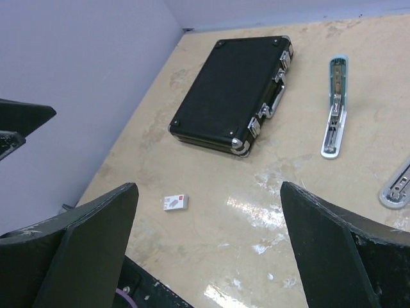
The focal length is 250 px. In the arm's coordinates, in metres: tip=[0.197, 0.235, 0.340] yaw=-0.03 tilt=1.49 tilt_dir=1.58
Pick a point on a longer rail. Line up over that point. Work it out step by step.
Longer rail: pixel (397, 186)
Where the gripper would land: (309, 274)
Error right in the picture: about 0.155 m
Error up in the picture: about 0.109 m
Picture right, in the arm's axes = (cos(yaw), sin(yaw)) = (cos(-0.03), sin(-0.03)) = (1.000, -0.030)
Picture up, in the arm's axes = (-sin(yaw), cos(yaw)) = (0.030, 1.000)
Move = error right * picture right + error up * picture up = 0.155 * (1.000, -0.030) + 0.109 * (0.030, 1.000) = (0.158, 0.104) m
Target = tip + move = (0.197, 0.235) + (0.158, 0.104) = (0.355, 0.339) m
Distance to move = sqrt(0.158^2 + 0.104^2) = 0.189 m
Lined up already (within 0.02 m)? 0.189 >= 0.02, so no
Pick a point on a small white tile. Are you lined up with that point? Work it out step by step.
Small white tile: pixel (176, 202)
Where the gripper would land: (309, 274)
Error right in the picture: about -0.242 m
Error up in the picture: about 0.160 m
Picture right, in the arm's axes = (cos(yaw), sin(yaw)) = (cos(-0.03), sin(-0.03)) = (1.000, -0.030)
Picture up, in the arm's axes = (-sin(yaw), cos(yaw)) = (0.030, 1.000)
Move = error right * picture right + error up * picture up = -0.242 * (1.000, -0.030) + 0.160 * (0.030, 1.000) = (-0.237, 0.167) m
Target = tip + move = (0.197, 0.235) + (-0.237, 0.167) = (-0.040, 0.402) m
Distance to move = sqrt((-0.237)^2 + 0.167^2) = 0.290 m
Lined up (within 0.02 m)? 0.290 >= 0.02, so no
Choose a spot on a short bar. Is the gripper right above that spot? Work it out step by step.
Short bar: pixel (334, 106)
Where the gripper would land: (309, 274)
Error right in the picture: about 0.111 m
Error up in the picture: about 0.263 m
Picture right, in the arm's axes = (cos(yaw), sin(yaw)) = (cos(-0.03), sin(-0.03)) = (1.000, -0.030)
Picture up, in the arm's axes = (-sin(yaw), cos(yaw)) = (0.030, 1.000)
Move = error right * picture right + error up * picture up = 0.111 * (1.000, -0.030) + 0.263 * (0.030, 1.000) = (0.119, 0.260) m
Target = tip + move = (0.197, 0.235) + (0.119, 0.260) = (0.316, 0.495) m
Distance to move = sqrt(0.119^2 + 0.260^2) = 0.286 m
Lined up (within 0.02 m)? 0.286 >= 0.02, so no
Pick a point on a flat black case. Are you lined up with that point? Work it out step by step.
Flat black case: pixel (233, 90)
Where the gripper would land: (309, 274)
Error right in the picture: about -0.067 m
Error up in the picture: about 0.370 m
Picture right, in the arm's axes = (cos(yaw), sin(yaw)) = (cos(-0.03), sin(-0.03)) = (1.000, -0.030)
Picture up, in the arm's axes = (-sin(yaw), cos(yaw)) = (0.030, 1.000)
Move = error right * picture right + error up * picture up = -0.067 * (1.000, -0.030) + 0.370 * (0.030, 1.000) = (-0.056, 0.372) m
Target = tip + move = (0.197, 0.235) + (-0.056, 0.372) = (0.141, 0.607) m
Distance to move = sqrt((-0.056)^2 + 0.372^2) = 0.376 m
Lined up (within 0.02 m)? 0.376 >= 0.02, so no
